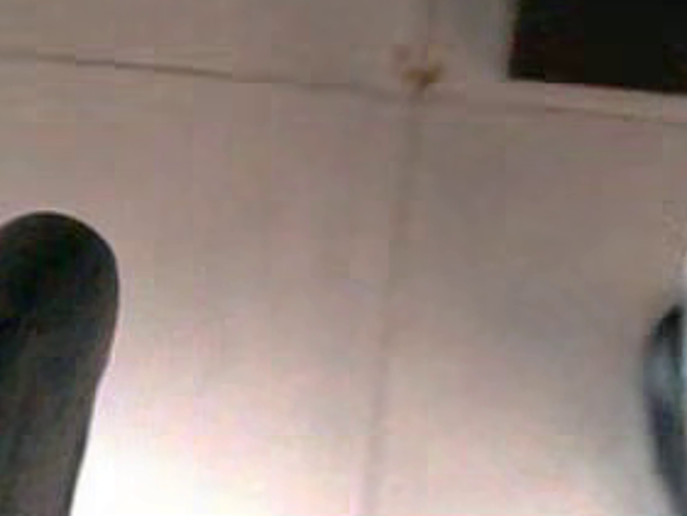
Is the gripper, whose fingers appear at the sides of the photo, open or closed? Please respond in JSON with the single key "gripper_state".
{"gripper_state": "open"}
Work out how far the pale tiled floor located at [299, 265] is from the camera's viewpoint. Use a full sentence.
Seen from the camera, the pale tiled floor located at [299, 265] lies at a depth of 60.2cm.
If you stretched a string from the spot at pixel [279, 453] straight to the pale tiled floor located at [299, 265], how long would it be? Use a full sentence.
The 3D distance between the spot at pixel [279, 453] and the pale tiled floor located at [299, 265] comes to 11.1cm.
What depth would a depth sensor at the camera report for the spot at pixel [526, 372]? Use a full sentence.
As far as I can tell, the spot at pixel [526, 372] is 57.7cm from the camera.
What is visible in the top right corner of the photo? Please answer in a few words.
A dark, straight-edged object, not clearly identifiable
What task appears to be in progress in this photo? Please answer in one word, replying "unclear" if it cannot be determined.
Unclear
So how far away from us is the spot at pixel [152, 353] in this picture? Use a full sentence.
Relative to the camera, the spot at pixel [152, 353] sits at a depth of 59.8cm.
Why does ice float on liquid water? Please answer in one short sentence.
Ice floats because it is less dense than liquid water.
